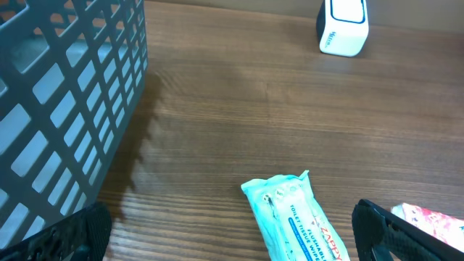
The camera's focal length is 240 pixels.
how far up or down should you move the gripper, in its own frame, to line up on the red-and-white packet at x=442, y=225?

down 13.2cm

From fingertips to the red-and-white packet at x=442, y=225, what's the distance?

28.6cm

